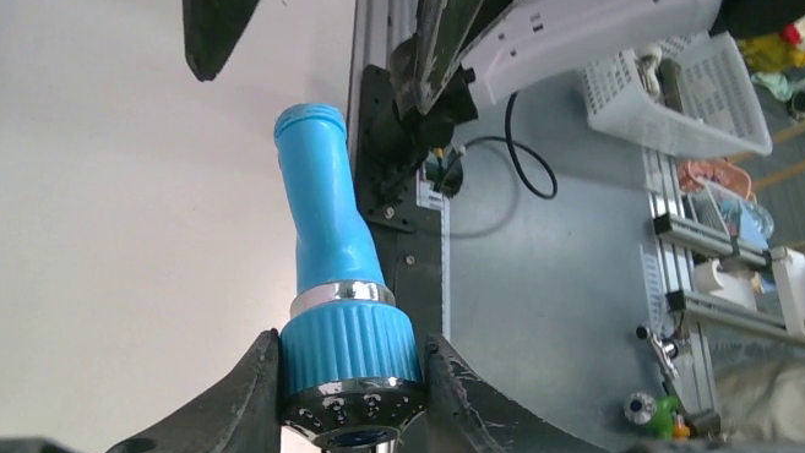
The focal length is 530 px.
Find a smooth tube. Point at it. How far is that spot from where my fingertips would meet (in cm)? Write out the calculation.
Where the fingertips would meet: pixel (358, 344), depth: about 14.9 cm
Smooth tube: pixel (333, 239), depth: about 14.1 cm
Forward = object depth - fingertip depth = 14.1 - 14.9 = -0.8 cm
Right of the fingertips: about -0.7 cm
Down from the fingertips: about -2.9 cm
Distance = sqrt(forward^2 + right^2 + down^2) = sqrt((-0.8)^2 + (-0.7)^2 + (-2.9)^2) = 3.1 cm
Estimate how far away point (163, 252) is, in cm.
44.3
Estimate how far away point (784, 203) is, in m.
2.741
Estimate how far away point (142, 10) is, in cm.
50.2
